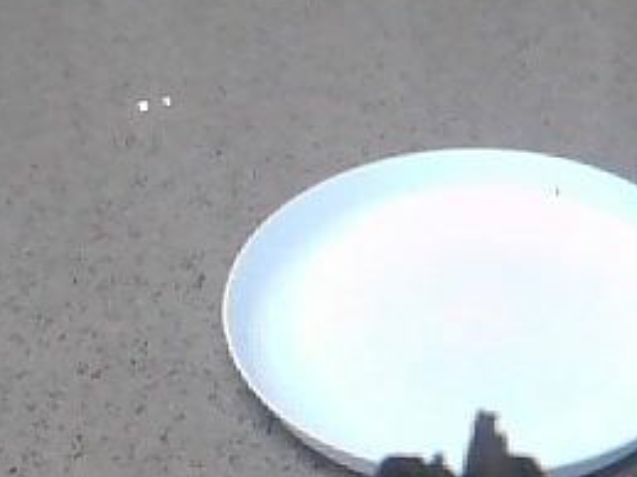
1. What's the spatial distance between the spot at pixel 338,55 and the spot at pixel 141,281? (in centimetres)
19.5
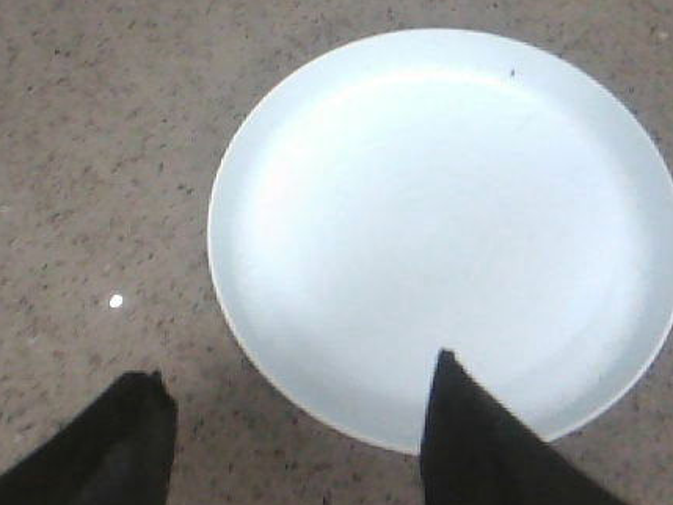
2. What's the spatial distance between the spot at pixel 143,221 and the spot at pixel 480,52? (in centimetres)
16.4
